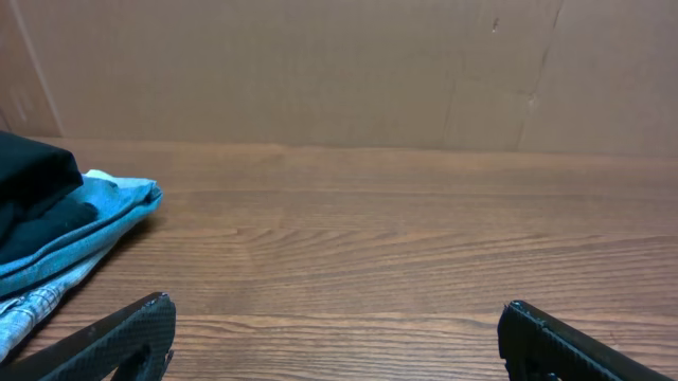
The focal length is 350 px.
Prompt: Give me the depth of the brown cardboard wall at (339, 73). [mm]
Response: That's 563 millimetres.

Prompt: Need the closer of the point at (34, 327) and the point at (129, 39) to the camera.
Response: The point at (34, 327) sits closer.

Prompt: distance camera the point at (124, 150)
[mm]
Response: The camera is 561 millimetres from the point at (124, 150).

Prompt: Which one is less deep in the scene, the point at (262, 279) or the point at (422, 176)?
Response: The point at (262, 279), I think.

Prompt: Depth to the point at (235, 161), please. [mm]
Response: Depth: 546 millimetres.

Prompt: Let me know whether the point at (153, 269) is farther from the camera than 630 millimetres.
Response: Nope.

Prompt: Roughly how far is the point at (262, 279) from the point at (422, 176) in the actual scene, in mm?
Response: ~306 millimetres

Prompt: How far would I have to move to get from the point at (34, 327) to the brown cardboard wall at (339, 73) in a straight line, in mm?
Response: I'd say 484 millimetres.

